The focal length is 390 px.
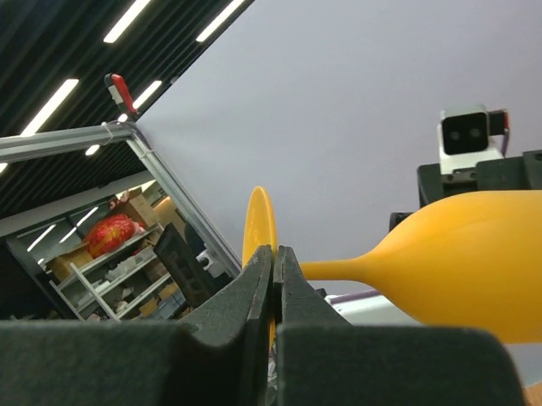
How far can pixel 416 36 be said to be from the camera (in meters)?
0.680

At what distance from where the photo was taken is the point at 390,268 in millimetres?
185

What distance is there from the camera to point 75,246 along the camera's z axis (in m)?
4.504

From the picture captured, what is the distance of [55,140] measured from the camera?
2.317ft

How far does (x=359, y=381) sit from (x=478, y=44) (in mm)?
772

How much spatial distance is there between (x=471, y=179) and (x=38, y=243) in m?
4.872

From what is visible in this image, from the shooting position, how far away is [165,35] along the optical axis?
10.204ft

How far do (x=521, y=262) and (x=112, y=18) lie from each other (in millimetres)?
2864

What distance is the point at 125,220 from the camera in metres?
4.825

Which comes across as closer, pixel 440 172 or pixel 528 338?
pixel 528 338

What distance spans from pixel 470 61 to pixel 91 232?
182.45 inches

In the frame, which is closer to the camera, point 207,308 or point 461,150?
point 207,308

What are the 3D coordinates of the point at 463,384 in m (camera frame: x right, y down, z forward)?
(0.015, 0.014, 0.029)

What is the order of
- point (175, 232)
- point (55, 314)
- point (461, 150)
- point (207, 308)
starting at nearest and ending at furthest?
1. point (207, 308)
2. point (461, 150)
3. point (175, 232)
4. point (55, 314)

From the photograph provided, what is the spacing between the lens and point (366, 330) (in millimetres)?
33

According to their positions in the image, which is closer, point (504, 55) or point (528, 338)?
point (528, 338)

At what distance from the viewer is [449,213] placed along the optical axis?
18.9cm

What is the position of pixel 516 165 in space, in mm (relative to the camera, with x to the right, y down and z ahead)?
(218, -33, 333)

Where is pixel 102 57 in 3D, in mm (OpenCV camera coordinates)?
(-1191, -1031, 2818)

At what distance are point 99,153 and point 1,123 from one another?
166.6 cm

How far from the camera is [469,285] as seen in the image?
0.562ft

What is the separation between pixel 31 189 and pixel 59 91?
64.54 inches

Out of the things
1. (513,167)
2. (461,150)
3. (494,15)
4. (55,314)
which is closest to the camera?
(513,167)
